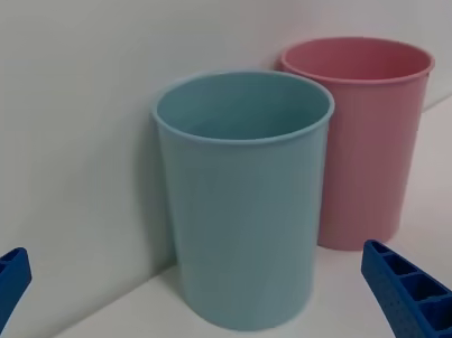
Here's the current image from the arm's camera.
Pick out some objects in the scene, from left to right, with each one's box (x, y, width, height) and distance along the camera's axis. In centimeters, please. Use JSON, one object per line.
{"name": "light blue plastic cup", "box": [154, 71, 180, 260], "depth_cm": 34.6}
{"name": "pink plastic cup", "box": [280, 37, 154, 214], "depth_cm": 43.5}

